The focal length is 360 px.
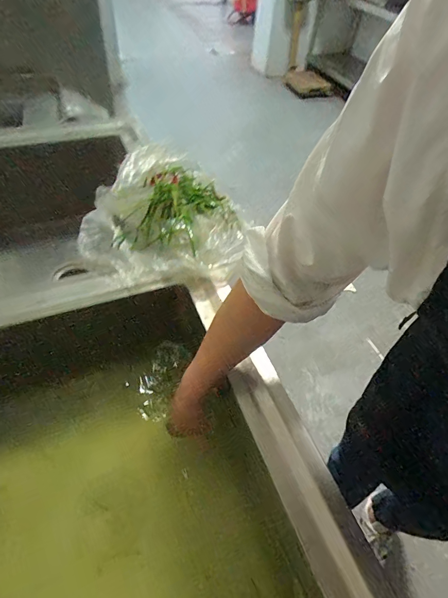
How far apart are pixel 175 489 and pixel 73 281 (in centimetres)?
39.7

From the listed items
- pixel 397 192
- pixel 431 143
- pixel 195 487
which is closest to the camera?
pixel 431 143

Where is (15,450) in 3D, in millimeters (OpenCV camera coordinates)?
(-329, 239, 567)

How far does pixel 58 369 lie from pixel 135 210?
33.1 centimetres

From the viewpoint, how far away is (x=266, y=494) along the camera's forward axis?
1.949 feet

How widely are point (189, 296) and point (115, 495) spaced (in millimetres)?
352

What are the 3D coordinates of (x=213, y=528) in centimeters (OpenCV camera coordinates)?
(-1.7, 36.0, 56.4)

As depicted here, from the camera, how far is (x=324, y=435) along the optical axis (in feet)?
4.95

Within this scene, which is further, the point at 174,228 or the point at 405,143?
the point at 174,228

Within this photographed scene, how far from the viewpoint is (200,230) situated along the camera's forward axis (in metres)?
0.68

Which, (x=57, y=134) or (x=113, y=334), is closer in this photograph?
(x=113, y=334)

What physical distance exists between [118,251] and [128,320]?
13.2cm

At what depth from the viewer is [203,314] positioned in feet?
2.17

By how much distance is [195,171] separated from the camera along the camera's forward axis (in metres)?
0.88

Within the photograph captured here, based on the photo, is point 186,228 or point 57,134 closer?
point 186,228

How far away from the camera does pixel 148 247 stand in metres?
0.68

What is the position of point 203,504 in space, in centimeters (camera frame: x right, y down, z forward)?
(-3.4, 33.2, 58.0)

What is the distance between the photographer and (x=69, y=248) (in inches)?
43.74

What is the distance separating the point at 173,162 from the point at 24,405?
2.075 feet

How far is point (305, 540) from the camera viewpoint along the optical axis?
0.53 meters

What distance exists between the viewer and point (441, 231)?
9.47 inches

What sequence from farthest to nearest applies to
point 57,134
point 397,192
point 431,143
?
1. point 57,134
2. point 397,192
3. point 431,143

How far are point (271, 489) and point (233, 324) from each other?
0.31 m
